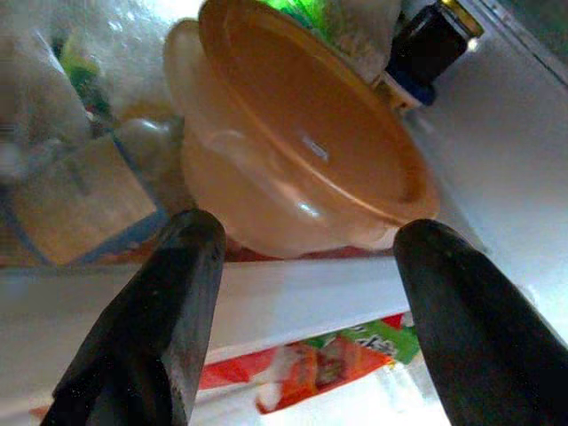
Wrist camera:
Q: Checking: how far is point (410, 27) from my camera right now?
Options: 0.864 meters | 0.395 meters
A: 0.395 meters
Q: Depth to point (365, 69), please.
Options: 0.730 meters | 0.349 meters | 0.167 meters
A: 0.349 meters
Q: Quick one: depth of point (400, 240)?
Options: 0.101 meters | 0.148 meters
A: 0.101 meters
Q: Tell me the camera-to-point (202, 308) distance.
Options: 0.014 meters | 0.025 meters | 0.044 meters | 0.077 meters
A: 0.077 meters
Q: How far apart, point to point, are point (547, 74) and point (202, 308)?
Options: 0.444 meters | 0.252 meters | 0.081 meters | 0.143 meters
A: 0.444 meters
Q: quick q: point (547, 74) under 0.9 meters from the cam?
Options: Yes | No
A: Yes
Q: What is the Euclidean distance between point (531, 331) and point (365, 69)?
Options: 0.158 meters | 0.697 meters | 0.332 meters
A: 0.332 meters
